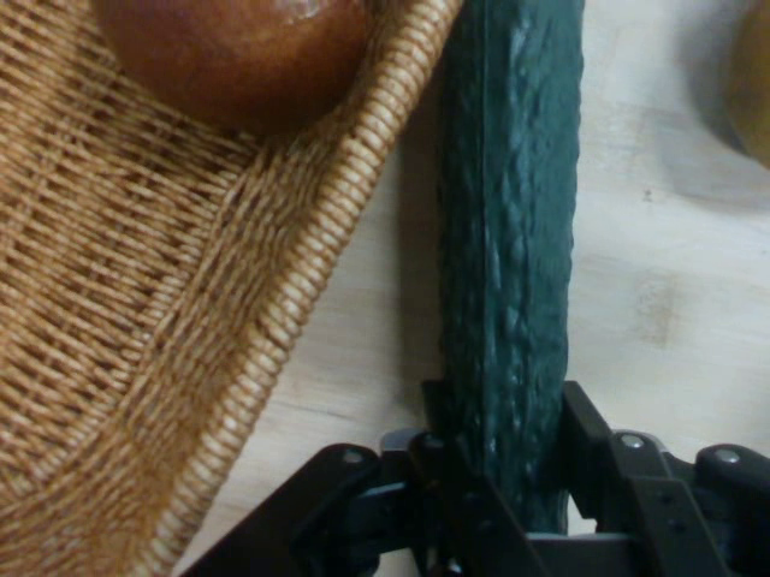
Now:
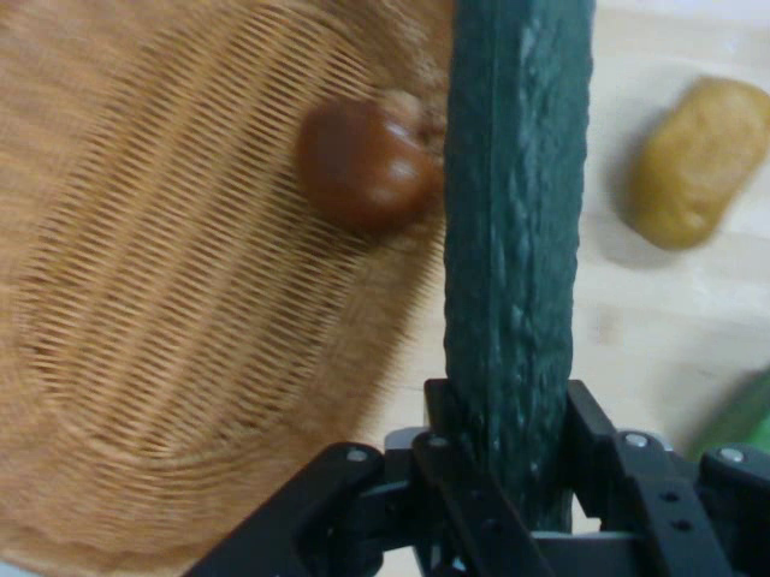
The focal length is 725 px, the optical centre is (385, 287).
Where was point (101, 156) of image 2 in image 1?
out of view
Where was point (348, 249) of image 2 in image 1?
[210, 159]
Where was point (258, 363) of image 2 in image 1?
[33, 361]
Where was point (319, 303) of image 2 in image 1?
[153, 256]
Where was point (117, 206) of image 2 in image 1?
out of view
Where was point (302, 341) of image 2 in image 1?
[118, 324]
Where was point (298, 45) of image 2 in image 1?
out of view
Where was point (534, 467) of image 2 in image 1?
moved
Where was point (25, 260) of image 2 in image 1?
out of view
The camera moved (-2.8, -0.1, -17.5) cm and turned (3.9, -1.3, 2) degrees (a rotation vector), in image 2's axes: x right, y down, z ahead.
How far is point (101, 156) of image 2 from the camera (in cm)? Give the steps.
Match in image 1: out of view, so can't triangulate
Estimated depth ≈ 40.7 cm
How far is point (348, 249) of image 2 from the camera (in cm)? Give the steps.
Match in image 1: (210, 159)
Lens distortion: small
With the camera's turn undone = (210, 159) rotated by (-3.9, 1.3, -2) degrees = (225, 216)
Shift in x = 225 − 348 = -123 px
Pixels from centre = 225 − 385 = -160 px
Depth = (focal length × move right − pixels from centre × move ahead) / shift = (725 × (-2.8) − (-160) × (-17.5)) / (-123) = (-2030 − 2800) / (-123) = -4830 / (-123) = 39.3 cm
